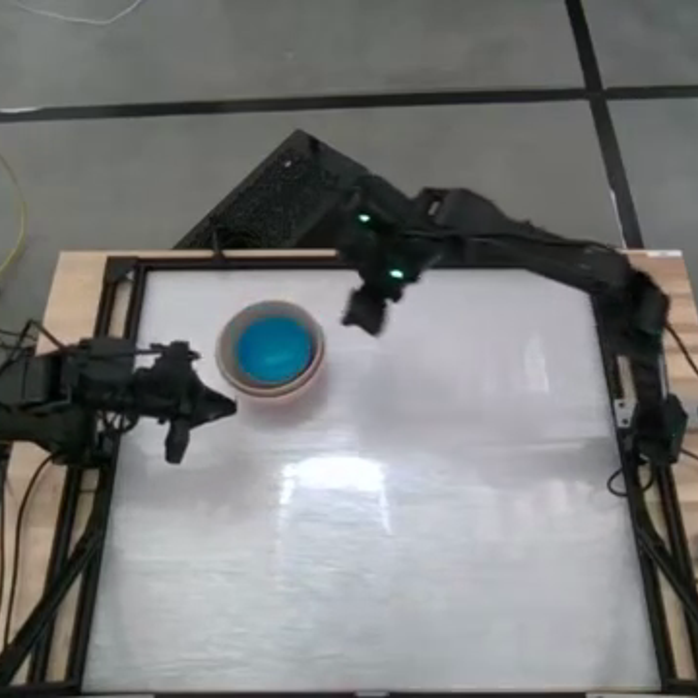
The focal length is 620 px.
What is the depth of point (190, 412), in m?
0.832
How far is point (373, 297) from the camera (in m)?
0.826
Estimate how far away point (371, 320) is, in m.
0.794
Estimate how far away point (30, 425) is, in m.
0.893
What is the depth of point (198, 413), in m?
0.868
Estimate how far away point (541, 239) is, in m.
0.709
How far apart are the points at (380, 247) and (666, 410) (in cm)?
46.7
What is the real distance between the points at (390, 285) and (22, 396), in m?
0.483
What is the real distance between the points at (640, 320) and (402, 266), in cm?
29.3
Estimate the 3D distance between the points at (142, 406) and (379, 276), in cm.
35.9
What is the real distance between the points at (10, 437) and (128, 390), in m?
0.221
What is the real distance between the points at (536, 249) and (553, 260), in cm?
2.4
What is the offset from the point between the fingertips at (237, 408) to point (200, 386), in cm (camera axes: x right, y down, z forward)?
-4.7, -3.3, -2.6
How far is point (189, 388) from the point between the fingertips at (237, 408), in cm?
7.5
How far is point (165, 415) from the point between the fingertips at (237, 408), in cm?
10.4
